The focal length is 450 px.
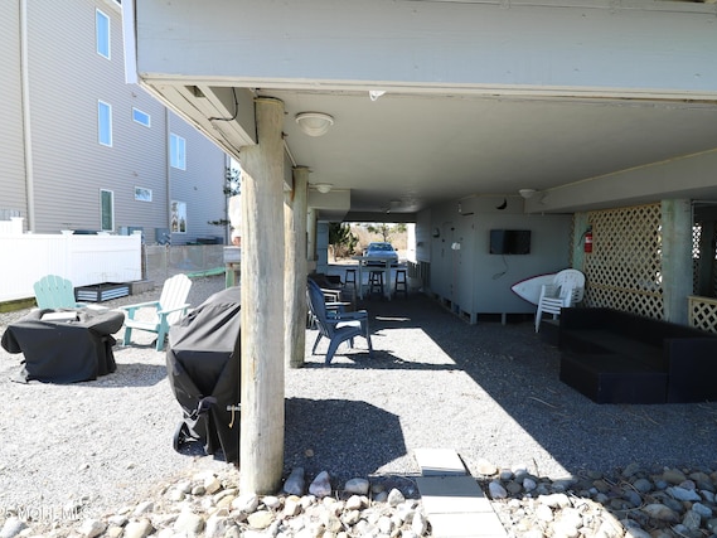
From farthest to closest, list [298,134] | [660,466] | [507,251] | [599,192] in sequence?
[507,251], [599,192], [298,134], [660,466]

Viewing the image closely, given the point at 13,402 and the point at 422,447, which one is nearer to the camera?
the point at 422,447

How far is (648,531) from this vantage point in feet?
7.48

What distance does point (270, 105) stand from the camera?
2.63 metres

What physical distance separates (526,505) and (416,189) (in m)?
5.67

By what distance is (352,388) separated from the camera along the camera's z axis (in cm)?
426

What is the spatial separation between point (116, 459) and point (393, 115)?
2.99 meters

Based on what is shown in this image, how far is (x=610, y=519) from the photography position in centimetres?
233

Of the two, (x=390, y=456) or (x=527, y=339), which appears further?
(x=527, y=339)

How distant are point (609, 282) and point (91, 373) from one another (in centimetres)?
684

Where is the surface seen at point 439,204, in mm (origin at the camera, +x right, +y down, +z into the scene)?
(1869, -1487, 10265)

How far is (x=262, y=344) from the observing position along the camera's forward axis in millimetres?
2535

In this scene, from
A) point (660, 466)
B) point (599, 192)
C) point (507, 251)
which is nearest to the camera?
point (660, 466)

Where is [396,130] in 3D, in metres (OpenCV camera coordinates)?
(0.31, -1.13, 3.62)

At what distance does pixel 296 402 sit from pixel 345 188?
4.45m

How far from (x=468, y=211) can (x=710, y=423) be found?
5123 mm

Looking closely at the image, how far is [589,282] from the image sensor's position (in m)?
7.15

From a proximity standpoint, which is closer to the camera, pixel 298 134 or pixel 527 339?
pixel 298 134

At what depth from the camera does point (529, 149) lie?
413cm

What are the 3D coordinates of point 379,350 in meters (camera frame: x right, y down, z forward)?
(0.28, 1.06, 5.79)

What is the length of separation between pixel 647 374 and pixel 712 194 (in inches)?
86.4

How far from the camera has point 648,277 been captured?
19.0ft

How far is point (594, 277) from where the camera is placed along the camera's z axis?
704cm
